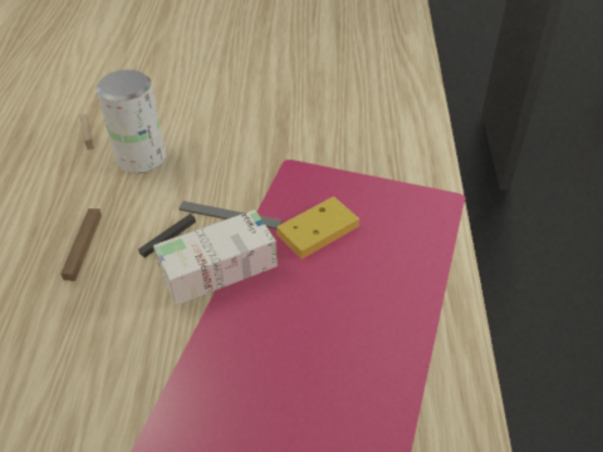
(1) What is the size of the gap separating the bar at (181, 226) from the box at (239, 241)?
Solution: approx. 3 cm
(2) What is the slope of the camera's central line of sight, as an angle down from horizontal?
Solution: approx. 46°
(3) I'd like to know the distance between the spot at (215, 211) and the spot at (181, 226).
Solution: approx. 5 cm
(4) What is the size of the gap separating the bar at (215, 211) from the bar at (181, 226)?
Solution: approx. 1 cm
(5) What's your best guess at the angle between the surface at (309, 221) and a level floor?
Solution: approx. 0°
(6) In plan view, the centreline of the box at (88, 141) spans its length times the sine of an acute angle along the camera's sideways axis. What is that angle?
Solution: approx. 18°
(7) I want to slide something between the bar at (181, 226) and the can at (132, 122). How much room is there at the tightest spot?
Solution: approx. 11 cm
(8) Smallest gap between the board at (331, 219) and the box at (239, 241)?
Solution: approx. 2 cm
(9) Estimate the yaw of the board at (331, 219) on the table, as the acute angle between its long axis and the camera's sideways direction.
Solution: approx. 37°
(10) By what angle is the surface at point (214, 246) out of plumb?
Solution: approx. 90°
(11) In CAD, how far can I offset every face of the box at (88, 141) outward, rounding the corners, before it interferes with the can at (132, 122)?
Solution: approx. 4 cm
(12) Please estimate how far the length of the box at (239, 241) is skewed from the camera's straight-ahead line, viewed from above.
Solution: approx. 64°
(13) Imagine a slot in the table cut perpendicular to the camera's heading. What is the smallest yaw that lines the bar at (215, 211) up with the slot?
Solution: approx. 16°
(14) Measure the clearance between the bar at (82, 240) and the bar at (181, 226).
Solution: approx. 6 cm
